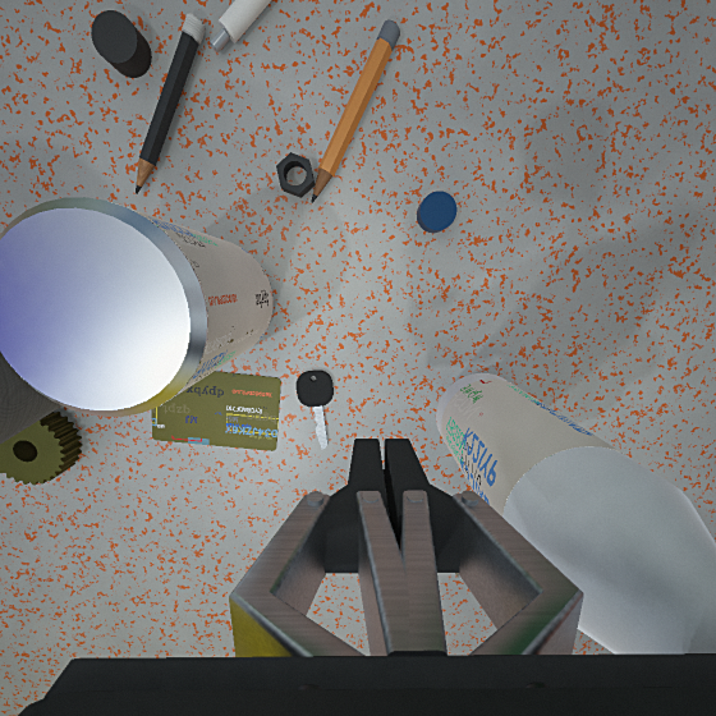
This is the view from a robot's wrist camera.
**Question:** Of the two, the bottle at (588, 517) and the pencil at (357, 104), which one is farther back?
**Answer:** the pencil

**Question:** Depth order question: does the card at (223, 412) come after the cap at (436, 211) going away from the camera? Answer yes or no.
**Answer:** yes

**Question:** Which is closer to the camera if you compare the key at (316, 398) and the nut at (289, 165)?
**Answer:** the nut

**Question:** Is the can at (122, 304) less than 30 cm from the camera? Answer yes or no.
**Answer:** yes

**Question:** Estimate how far from the lens the spot at pixel (453, 93) is.
**Answer:** roughly 19.8 cm

